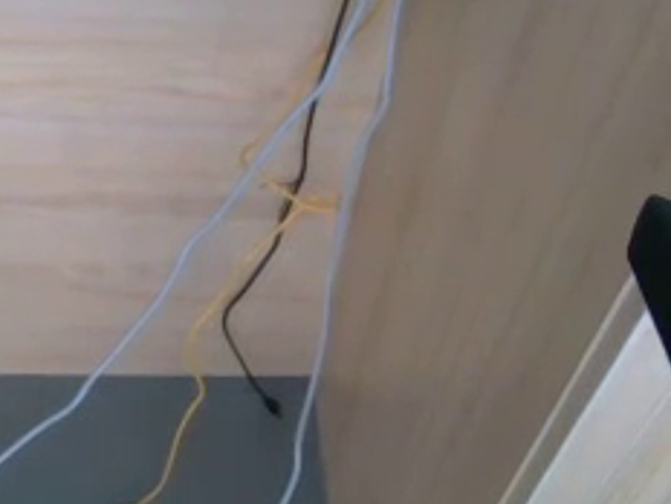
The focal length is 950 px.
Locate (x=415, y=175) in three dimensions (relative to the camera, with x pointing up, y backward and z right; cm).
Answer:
(6.2, -83.7, 6.4)

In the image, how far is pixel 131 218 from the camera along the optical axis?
104.0cm

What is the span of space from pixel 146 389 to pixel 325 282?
0.272m

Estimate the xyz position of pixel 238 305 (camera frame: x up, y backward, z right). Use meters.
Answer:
(-0.066, -1.147, -0.117)

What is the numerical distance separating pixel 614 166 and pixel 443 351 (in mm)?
282

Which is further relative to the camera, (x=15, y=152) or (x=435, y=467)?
(x=15, y=152)

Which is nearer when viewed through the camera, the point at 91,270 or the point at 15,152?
the point at 15,152

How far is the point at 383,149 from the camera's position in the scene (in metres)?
0.928

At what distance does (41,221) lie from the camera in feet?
3.376

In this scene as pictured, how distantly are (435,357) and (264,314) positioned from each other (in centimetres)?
41.6

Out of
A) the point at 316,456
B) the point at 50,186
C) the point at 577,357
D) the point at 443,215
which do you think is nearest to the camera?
the point at 577,357

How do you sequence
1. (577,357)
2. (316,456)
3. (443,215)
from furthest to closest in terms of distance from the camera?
(316,456) > (443,215) > (577,357)

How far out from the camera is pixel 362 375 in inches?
39.15

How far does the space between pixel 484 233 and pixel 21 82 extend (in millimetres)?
478

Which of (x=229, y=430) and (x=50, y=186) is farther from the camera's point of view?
(x=229, y=430)

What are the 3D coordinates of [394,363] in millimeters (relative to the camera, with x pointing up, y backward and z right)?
(-102, -887, 50)

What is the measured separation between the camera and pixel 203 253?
1088mm

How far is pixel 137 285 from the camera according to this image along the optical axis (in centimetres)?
111.2

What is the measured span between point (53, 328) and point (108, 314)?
7.4 centimetres

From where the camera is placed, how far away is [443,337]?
76.2 centimetres

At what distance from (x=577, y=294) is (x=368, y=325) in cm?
44.9

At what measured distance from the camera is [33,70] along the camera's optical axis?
2.943 ft

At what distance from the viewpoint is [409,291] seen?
33.51 inches
